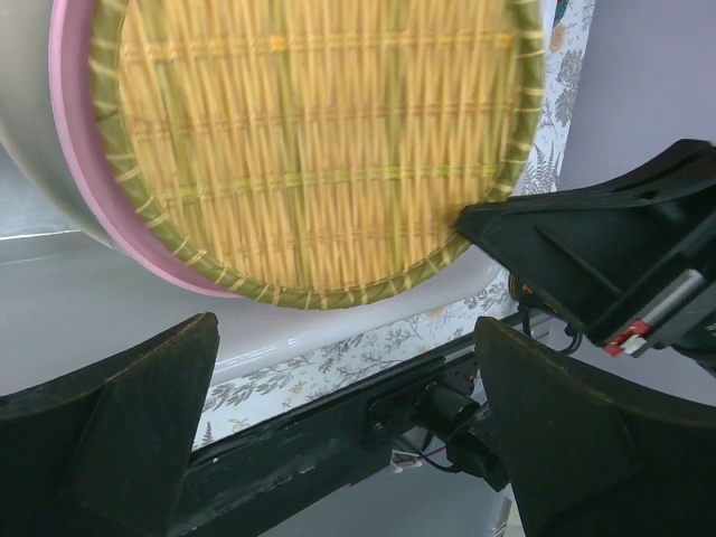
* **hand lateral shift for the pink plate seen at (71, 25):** 0.092 m left
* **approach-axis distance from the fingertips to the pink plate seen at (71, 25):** 0.074 m
